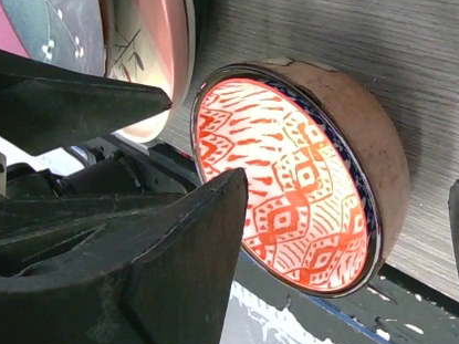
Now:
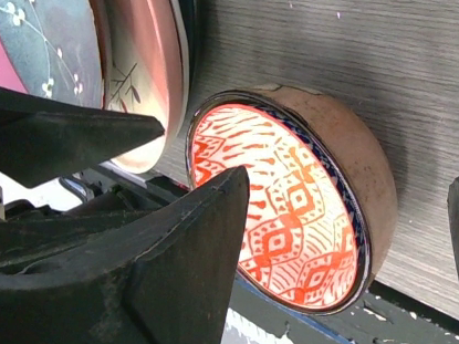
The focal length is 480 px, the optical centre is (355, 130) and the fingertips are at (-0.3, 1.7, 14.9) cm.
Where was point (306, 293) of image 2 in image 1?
[312, 274]
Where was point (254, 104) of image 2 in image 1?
[264, 80]
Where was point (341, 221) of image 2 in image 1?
[349, 202]
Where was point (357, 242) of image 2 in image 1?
[368, 228]
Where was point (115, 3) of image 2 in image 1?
out of view
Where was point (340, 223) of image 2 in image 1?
[348, 203]
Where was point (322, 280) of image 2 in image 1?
[328, 261]
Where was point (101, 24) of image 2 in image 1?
out of view
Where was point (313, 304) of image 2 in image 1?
[319, 286]
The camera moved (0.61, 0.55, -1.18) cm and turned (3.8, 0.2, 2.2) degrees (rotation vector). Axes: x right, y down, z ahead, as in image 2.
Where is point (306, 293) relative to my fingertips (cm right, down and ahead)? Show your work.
In image 1: (312, 274)
Lens distortion: small
Without the rotation = (312, 274) rotated by (-3.8, -0.2, -2.2) degrees = (316, 311)
Parallax in y = 311 - 293 = 18 px
Pixels from centre = 311 - 130 = 181 px
Depth = (focal length * move down - pixels from centre * move ahead) / parallax = (480 * 0.55 - 181 * (-1.18)) / 18 = (264 - (-213.58)) / 18 = 477.58 / 18 = 26.5 cm
Right of the camera = (x - centre x) * depth / focal length = (306 - 355) * 26.5 / 480 = -2.7 cm
Down from the camera = (y - centre y) * depth / focal length = (293 - 130) * 26.5 / 480 = 9.0 cm
Offset = (right, down, depth) - fingertips = (-2.7, 9.0, 26.5) - (-0.3, 1.7, 14.9) = (-2.4, 7.3, 11.6) cm
Is that point where the fingertips would close? no
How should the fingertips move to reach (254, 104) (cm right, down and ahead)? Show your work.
In image 1: (264, 80)
Lens distortion: small, but the parallax is too slight for a reliable depth
Depth ≈ 22.3 cm
Right of the camera = (x - centre x) * depth / focal length = (254 - 355) * 22.3 / 480 = -4.7 cm
Down from the camera = (y - centre y) * depth / focal length = (104 - 130) * 22.3 / 480 = -1.2 cm
Offset = (right, down, depth) - fingertips = (-4.7, -1.2, 22.3) - (-0.3, 1.7, 14.9) = (-4.4, -2.9, 7.4) cm
Is that point where the fingertips would close? no
